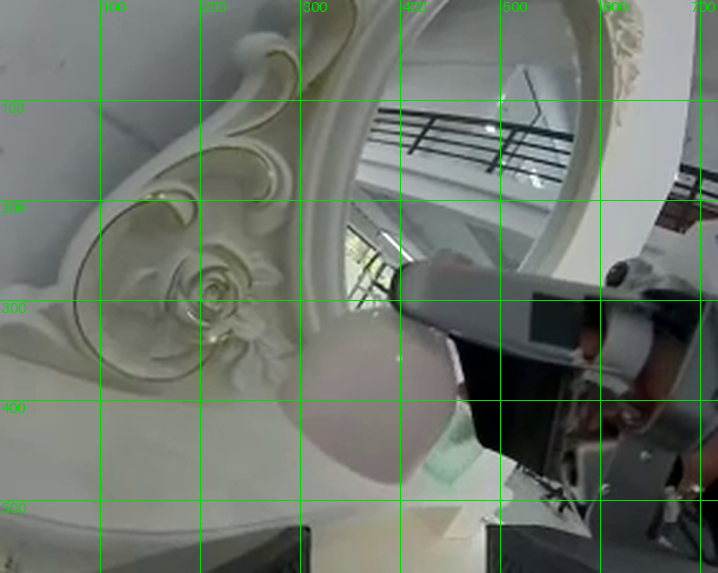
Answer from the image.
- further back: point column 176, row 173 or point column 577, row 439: Point column 176, row 173.
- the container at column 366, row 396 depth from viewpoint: 5.9in.
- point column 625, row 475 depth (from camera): 4.6in.
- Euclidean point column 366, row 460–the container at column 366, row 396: 1.2in.
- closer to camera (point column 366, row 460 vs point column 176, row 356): Point column 366, row 460.
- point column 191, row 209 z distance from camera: 9.8in.
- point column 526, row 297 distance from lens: 5.3in.
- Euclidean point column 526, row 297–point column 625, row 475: 3.3in.
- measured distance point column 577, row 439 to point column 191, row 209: 10.3in.
